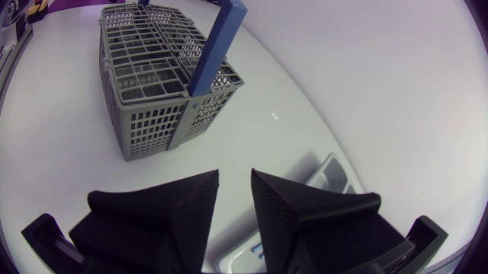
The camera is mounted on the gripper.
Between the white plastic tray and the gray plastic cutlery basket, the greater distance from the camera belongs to the white plastic tray.
